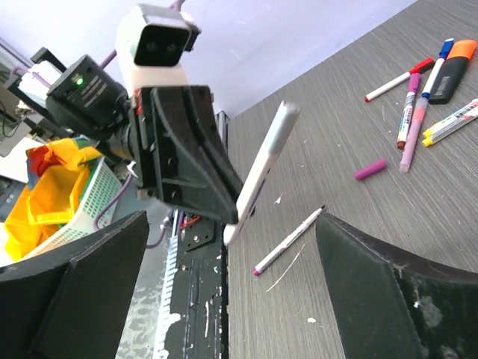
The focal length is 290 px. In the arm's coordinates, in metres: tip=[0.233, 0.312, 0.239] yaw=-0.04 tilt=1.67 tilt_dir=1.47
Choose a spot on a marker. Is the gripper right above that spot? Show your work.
Marker: at (263, 168)
Going straight down, the gripper lands at: (363, 345)
Offset right in the picture ≈ 0.013 m (measured parallel to the ground, though from here the point appears left of the landing spot)
Offset up in the picture ≈ 0.045 m
Picture right, in the arm's axes = (cos(yaw), sin(yaw)) = (cos(-0.04), sin(-0.04)) = (0.999, -0.040)
Picture up, in the arm's axes = (-sin(yaw), cos(yaw)) = (0.040, 0.999)
Move = offset right × picture right + offset up × picture up = 0.013 × (0.999, -0.040) + 0.045 × (0.040, 0.999) = (0.015, 0.044) m
New position = tip + move = (0.233, 0.312) + (0.015, 0.044) = (0.248, 0.356) m
Distance to move = √(0.015² + 0.044²) = 0.046 m
Lined up (within 0.02 m)? 0.046 ≥ 0.02, so no
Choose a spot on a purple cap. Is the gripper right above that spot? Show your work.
Purple cap: at (371, 169)
Going straight down, the gripper lands at: (363, 345)
Offset right in the picture ≈ 0.075 m
Offset up in the picture ≈ 0.192 m
Picture right, in the arm's axes = (cos(yaw), sin(yaw)) = (cos(-0.04), sin(-0.04)) = (0.999, -0.040)
Picture up, in the arm's axes = (-sin(yaw), cos(yaw)) = (0.040, 0.999)
Move = offset right × picture right + offset up × picture up = 0.075 × (0.999, -0.040) + 0.192 × (0.040, 0.999) = (0.083, 0.189) m
New position = tip + move = (0.233, 0.312) + (0.083, 0.189) = (0.316, 0.501) m
Distance to move = √(0.083² + 0.189²) = 0.206 m
Lined up (within 0.02 m)? 0.206 ≥ 0.02, so no
